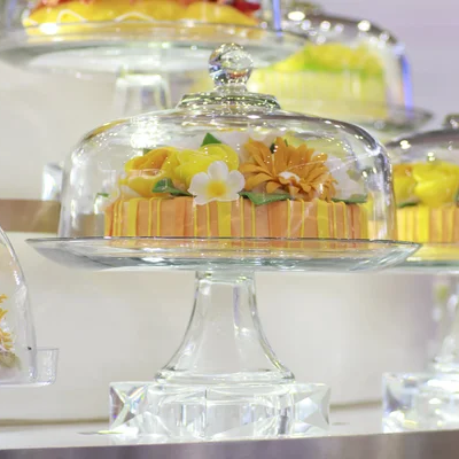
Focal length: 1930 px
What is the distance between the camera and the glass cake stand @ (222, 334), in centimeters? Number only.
158.5
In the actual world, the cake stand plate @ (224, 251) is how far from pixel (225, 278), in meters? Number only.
0.122
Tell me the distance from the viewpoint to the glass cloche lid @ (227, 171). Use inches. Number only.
59.2
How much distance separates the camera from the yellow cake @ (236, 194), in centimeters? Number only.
149.8
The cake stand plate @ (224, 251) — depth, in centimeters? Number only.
148.2
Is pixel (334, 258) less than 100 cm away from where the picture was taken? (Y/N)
N
